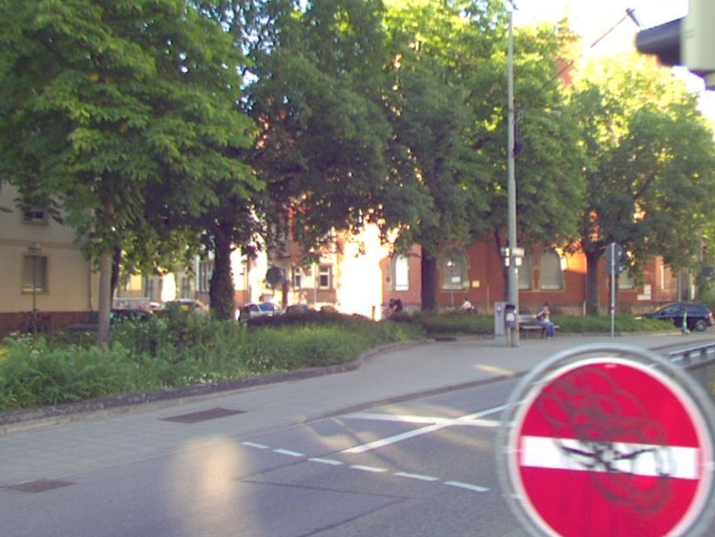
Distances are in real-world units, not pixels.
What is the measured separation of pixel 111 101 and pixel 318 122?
1012 centimetres

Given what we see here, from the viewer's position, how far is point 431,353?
1935 centimetres

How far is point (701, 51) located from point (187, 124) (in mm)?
12612

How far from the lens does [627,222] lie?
36621 mm

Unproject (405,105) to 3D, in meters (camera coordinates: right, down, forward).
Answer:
(1.36, -4.39, 24.17)

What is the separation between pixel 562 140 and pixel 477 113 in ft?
12.0

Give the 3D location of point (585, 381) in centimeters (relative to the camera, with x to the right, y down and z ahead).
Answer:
(391, 188, 1476)

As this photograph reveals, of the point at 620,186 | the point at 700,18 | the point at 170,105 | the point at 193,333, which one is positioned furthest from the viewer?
the point at 620,186

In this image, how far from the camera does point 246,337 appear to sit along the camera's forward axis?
52.8 feet

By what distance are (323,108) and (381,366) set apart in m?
7.31

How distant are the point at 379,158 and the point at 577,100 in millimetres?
11744

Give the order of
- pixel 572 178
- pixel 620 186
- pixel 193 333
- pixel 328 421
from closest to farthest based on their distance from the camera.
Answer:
pixel 328 421 < pixel 193 333 < pixel 572 178 < pixel 620 186

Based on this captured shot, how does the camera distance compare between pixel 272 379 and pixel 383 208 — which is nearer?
pixel 272 379

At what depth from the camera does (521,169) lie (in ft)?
103

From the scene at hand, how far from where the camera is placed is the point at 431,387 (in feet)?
47.0

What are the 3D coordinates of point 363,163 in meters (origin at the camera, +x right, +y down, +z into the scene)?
(0.15, -2.61, 22.40)

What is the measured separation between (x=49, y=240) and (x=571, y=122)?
76.0 feet

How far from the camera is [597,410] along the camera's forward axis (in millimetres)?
10909

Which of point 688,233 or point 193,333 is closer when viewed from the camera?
point 193,333

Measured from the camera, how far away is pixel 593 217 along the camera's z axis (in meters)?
36.7

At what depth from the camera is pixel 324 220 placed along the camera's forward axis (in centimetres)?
2893

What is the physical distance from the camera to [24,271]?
3805 cm

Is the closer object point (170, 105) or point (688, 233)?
point (170, 105)
